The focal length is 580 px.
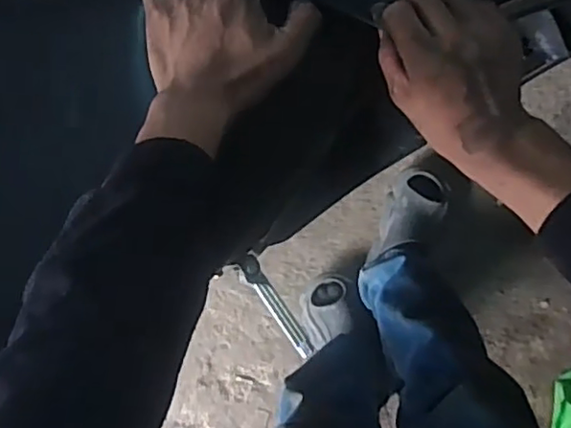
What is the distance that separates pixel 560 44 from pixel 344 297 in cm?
58.7

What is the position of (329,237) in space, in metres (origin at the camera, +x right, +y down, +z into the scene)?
(0.081, 0.042, 1.201)

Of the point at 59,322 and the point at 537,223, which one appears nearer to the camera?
the point at 59,322

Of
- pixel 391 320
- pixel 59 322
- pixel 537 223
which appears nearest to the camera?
pixel 59 322

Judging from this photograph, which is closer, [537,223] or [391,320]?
[537,223]

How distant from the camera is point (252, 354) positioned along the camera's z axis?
4.168 ft

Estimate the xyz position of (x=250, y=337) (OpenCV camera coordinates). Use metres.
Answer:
(-0.079, 0.250, 1.264)

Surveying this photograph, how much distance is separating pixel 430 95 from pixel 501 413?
52.6 centimetres

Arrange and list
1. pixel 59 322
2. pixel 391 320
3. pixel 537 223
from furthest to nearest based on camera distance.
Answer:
pixel 391 320, pixel 537 223, pixel 59 322

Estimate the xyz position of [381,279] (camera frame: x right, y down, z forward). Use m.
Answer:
(0.168, 0.111, 1.113)

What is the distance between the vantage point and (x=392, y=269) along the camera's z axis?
1.090 m

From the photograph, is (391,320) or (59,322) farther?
(391,320)

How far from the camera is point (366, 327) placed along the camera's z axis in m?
1.153

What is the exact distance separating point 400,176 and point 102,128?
814 mm

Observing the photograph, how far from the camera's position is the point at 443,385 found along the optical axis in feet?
2.687

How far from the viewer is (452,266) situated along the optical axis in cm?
117.4

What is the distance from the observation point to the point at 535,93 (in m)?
1.133

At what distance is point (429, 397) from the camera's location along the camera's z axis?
0.819 metres

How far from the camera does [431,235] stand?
3.775 ft

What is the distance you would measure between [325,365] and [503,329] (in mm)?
386

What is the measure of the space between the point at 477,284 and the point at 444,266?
81mm

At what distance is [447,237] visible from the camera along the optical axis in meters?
1.157

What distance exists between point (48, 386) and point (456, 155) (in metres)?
0.289
